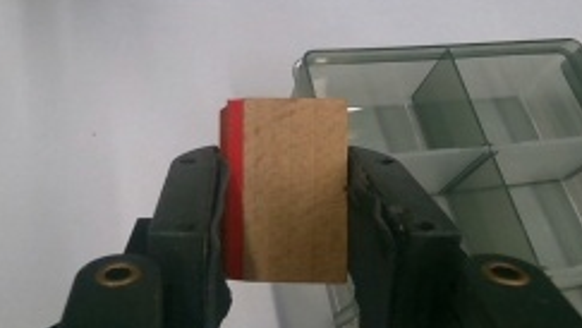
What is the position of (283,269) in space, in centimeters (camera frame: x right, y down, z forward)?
(-0.1, 1.7, 8.5)

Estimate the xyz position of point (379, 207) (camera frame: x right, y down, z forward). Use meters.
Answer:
(0.013, 0.006, 0.077)

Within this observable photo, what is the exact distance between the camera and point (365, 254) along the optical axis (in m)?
0.08

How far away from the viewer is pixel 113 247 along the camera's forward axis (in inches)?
7.74

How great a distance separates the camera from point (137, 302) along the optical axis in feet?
0.20

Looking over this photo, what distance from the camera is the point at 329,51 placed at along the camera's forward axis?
0.688 ft

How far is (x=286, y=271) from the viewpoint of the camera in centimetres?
8.5

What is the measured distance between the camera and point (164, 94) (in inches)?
9.15

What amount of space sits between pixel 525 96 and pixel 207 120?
0.16 metres

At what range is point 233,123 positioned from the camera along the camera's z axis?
0.276 feet

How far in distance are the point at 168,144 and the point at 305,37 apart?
9.3 cm

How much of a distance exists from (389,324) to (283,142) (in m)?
0.03

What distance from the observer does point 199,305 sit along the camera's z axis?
71mm

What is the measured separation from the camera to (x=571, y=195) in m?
0.25

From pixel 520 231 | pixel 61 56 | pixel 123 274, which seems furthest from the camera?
pixel 61 56

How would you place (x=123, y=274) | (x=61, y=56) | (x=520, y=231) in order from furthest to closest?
(x=61, y=56), (x=520, y=231), (x=123, y=274)

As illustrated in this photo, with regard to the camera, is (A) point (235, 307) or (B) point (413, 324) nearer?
(B) point (413, 324)

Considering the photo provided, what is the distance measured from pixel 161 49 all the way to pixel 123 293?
19.9cm

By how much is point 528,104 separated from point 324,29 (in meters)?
0.11

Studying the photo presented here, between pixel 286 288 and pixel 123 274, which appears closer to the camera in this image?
pixel 123 274

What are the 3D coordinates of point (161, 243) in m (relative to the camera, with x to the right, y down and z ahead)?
(-0.017, 0.011, 0.068)

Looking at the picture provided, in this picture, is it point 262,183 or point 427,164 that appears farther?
point 427,164

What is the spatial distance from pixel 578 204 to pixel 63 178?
0.23 meters
